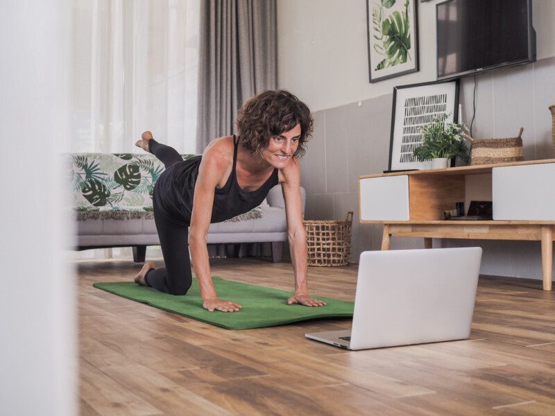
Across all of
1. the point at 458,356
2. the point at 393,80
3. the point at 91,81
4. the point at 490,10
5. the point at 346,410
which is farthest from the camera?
the point at 91,81

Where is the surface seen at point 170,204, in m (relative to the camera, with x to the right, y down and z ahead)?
(-0.43, -0.02, 2.56)

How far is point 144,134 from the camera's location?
3.22m

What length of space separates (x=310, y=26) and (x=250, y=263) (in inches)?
81.2

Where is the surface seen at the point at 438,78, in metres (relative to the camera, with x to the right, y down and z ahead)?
(0.99, -0.80, 3.94)

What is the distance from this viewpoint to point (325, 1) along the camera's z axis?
5145 millimetres

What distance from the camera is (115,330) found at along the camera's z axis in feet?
6.24

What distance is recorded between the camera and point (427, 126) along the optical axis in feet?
12.9

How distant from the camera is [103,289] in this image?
120 inches

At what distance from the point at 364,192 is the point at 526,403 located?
2961mm

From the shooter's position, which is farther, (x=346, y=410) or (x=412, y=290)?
(x=412, y=290)

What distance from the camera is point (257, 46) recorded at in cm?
571

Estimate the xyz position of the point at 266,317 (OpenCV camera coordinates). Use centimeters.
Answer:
(-3, 35, 203)

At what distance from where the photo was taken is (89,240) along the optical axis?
418 cm

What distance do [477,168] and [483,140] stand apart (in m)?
0.20

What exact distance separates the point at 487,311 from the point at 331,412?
1366 mm

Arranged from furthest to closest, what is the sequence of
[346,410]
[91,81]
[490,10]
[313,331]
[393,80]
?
[91,81] > [393,80] > [490,10] > [313,331] > [346,410]

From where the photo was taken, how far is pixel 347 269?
4277 mm

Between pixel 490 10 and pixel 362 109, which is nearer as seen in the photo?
pixel 490 10

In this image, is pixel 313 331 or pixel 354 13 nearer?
pixel 313 331

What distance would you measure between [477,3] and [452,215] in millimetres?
1195

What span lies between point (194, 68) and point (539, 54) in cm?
314

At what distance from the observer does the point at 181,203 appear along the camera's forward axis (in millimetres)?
2500
